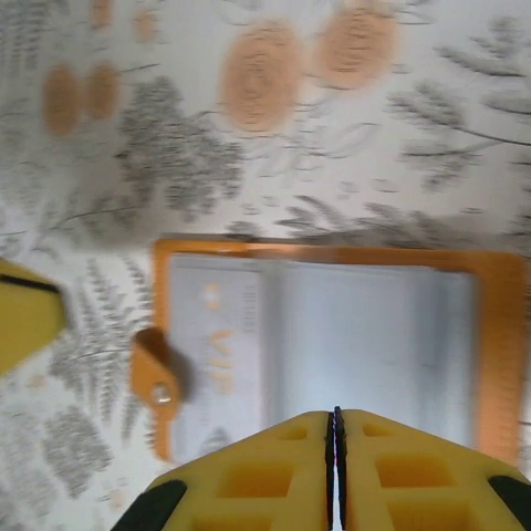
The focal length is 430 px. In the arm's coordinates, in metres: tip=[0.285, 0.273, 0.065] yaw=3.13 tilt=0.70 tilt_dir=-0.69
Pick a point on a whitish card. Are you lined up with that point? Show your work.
Whitish card: pixel (218, 344)
Going straight down, the gripper lands at: (412, 379)
Offset right in the picture ~ -0.083 m
Offset up in the picture ~ 0.002 m
Picture right, in the arm's axes = (cos(yaw), sin(yaw)) = (cos(3.13), sin(3.13)) = (-1.000, 0.012)
Picture up, in the arm's axes = (-sin(yaw), cos(yaw)) = (-0.012, -1.000)
Move = offset right * picture right + offset up * picture up = -0.083 * (-1.000, 0.012) + 0.002 * (-0.012, -1.000) = (0.083, -0.003) m
Goal = tip + move = (0.285, 0.273) + (0.083, -0.003) = (0.368, 0.270) m
Length of the move = sqrt(0.083**2 + (-0.003)**2) = 0.083 m
Lined up (within 0.02 m)? 0.083 >= 0.02, so no
